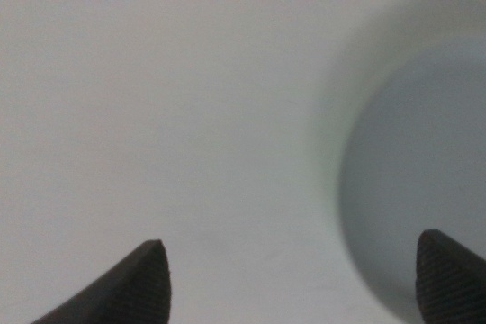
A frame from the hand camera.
The lateral move that lines the hand up with the pale grey-blue bowl at pixel (463,171) is 10.8 cm to the right.
Ignoring sideways offset, the pale grey-blue bowl at pixel (463,171) is ahead of the fingertips along the approach axis by 13.3 cm.
